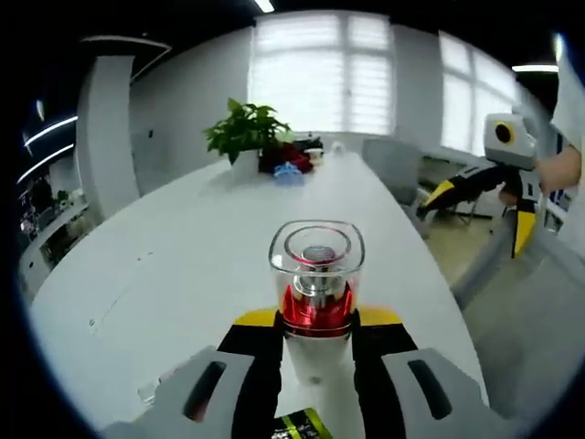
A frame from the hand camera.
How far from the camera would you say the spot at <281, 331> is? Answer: 9.0cm
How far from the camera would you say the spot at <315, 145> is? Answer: 138.2cm
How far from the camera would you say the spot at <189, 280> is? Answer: 26.9cm
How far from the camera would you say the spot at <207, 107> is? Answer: 182.6cm
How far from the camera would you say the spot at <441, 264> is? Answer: 135.8cm
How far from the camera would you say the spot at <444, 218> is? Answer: 210.7cm
